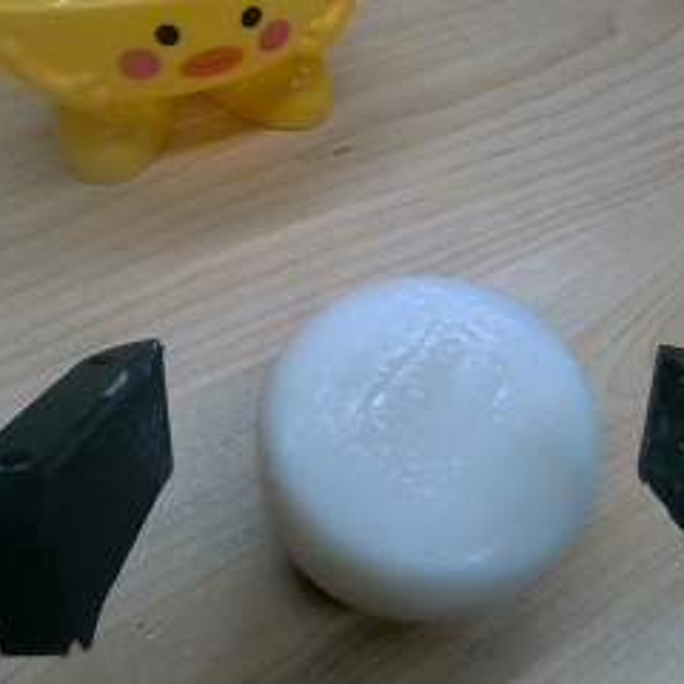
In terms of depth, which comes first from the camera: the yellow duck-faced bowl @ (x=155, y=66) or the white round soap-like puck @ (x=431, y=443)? the white round soap-like puck
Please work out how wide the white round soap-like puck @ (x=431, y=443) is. approx. 6.1 centimeters
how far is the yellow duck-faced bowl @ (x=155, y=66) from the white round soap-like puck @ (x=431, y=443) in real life approx. 11.5 centimeters
